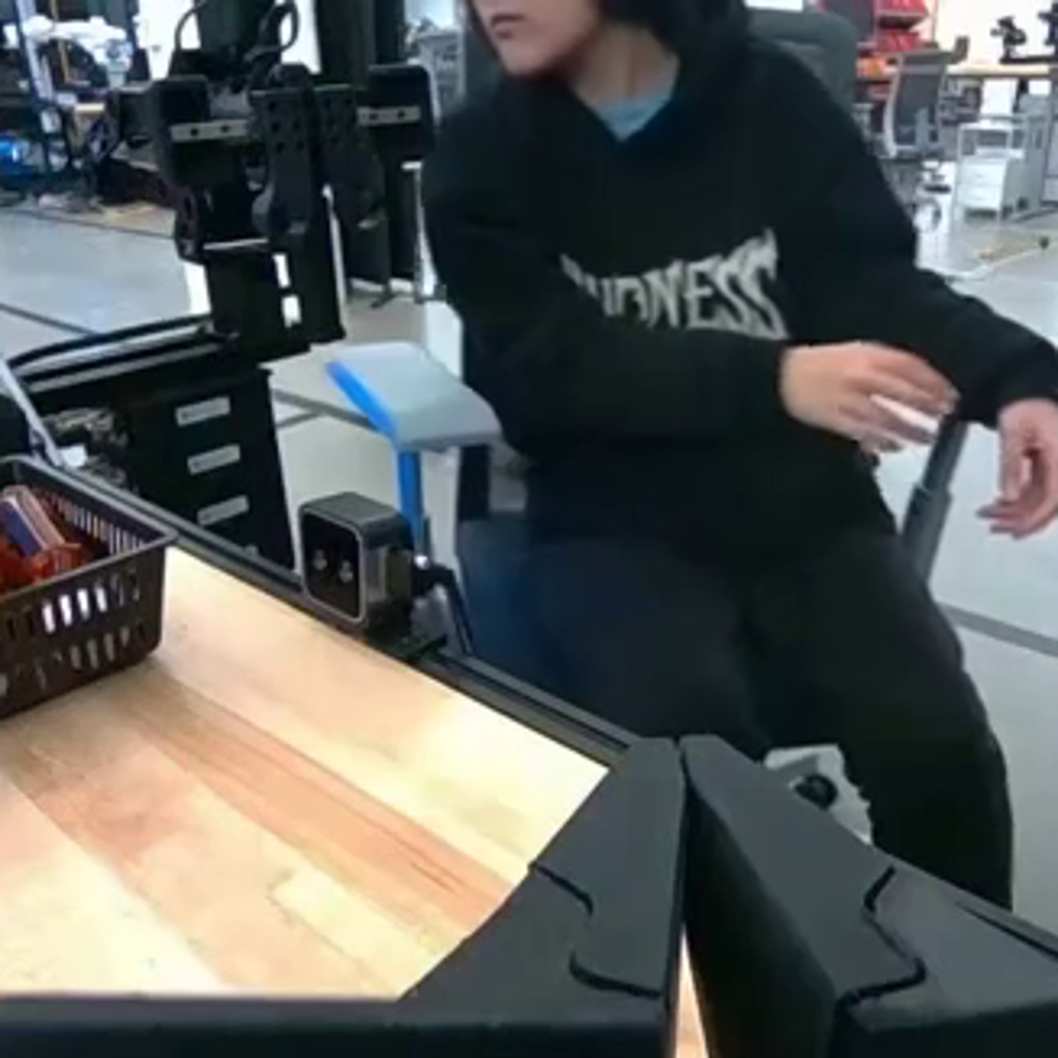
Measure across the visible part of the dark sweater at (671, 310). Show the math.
Real size ≈ 33.7 cm
Opposite edges: (468, 367), (913, 243)
Size in the image = √((913 − 468)² + (367 − 243)²) = 462 px
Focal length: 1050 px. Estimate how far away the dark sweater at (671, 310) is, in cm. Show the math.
Distance = focal length × real size ÷ size in the image = 1050 × 33.7 ÷ 462 = 76.6 cm
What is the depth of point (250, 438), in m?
0.891
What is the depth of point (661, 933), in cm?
6.5
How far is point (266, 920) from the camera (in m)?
0.307
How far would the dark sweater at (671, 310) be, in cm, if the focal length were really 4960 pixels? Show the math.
Distance = focal length × real size ÷ size in the image = 4960 × 33.7 ÷ 462 = 361.8 cm
